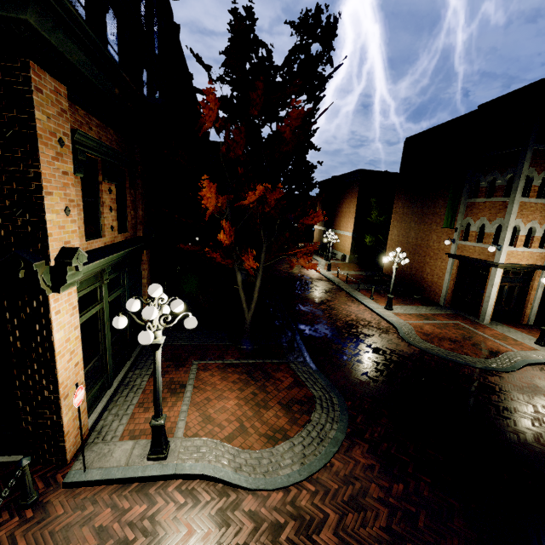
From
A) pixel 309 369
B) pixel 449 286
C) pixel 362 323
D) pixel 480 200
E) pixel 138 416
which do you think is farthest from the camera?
pixel 449 286

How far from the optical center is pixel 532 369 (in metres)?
10.7

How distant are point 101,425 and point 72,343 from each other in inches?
93.6

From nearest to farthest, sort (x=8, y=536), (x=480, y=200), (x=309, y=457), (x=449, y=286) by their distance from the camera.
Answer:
1. (x=8, y=536)
2. (x=309, y=457)
3. (x=480, y=200)
4. (x=449, y=286)

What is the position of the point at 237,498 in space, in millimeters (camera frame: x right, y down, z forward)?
(-664, 4246, 5117)

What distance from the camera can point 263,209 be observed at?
30.3 ft

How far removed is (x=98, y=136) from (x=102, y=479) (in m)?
7.30

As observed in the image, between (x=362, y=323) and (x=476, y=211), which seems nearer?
(x=362, y=323)

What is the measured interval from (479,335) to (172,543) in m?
14.7

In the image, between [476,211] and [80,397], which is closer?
[80,397]

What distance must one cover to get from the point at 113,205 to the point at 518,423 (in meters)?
12.8

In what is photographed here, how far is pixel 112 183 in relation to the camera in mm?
7242

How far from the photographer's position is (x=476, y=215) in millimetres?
15836

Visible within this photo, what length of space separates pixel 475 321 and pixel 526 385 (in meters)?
6.36

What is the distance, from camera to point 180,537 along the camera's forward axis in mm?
4453

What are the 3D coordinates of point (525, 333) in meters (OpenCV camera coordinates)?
(13.09, 3.15, 14.08)

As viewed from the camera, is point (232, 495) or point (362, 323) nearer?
point (232, 495)

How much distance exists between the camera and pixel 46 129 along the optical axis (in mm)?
4293

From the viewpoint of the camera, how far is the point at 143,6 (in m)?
9.86

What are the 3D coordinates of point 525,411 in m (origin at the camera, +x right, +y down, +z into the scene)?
(7.59, 4.17, 8.16)

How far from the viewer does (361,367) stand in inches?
391

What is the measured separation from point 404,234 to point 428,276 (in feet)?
14.3

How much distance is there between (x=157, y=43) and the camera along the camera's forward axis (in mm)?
11711
